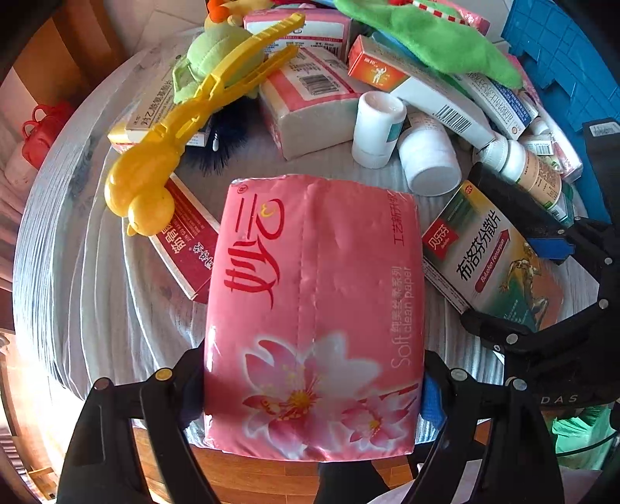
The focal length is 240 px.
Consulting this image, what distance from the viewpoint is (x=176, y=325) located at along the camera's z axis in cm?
14.2

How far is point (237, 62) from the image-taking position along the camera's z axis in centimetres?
12.7

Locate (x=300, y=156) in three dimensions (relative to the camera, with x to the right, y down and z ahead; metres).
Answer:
(-0.007, -0.086, 0.180)

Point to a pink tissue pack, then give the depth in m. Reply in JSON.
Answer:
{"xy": [310, 295], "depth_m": 0.081}

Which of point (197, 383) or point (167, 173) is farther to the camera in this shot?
point (167, 173)

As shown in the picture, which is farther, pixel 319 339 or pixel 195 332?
pixel 195 332

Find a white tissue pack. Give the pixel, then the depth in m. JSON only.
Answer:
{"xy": [310, 112], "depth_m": 0.148}

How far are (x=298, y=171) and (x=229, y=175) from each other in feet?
0.18

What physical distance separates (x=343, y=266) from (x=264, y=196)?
4.2cm

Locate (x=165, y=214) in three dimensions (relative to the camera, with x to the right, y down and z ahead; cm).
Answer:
(-9.4, -3.1, 13.5)

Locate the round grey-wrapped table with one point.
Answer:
(78, 271)

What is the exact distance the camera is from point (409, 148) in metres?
0.15

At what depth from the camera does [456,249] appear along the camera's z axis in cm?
14.0

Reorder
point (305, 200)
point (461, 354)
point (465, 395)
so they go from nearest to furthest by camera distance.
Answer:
point (465, 395) < point (305, 200) < point (461, 354)

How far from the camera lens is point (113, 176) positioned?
0.353ft

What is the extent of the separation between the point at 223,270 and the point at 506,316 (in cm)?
18.2

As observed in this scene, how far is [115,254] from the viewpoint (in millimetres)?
157

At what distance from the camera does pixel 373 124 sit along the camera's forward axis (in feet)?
0.46

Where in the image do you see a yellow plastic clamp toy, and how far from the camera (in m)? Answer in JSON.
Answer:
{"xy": [155, 170], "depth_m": 0.126}

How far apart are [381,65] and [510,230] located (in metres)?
0.16

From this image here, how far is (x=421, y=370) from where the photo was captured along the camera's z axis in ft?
0.25
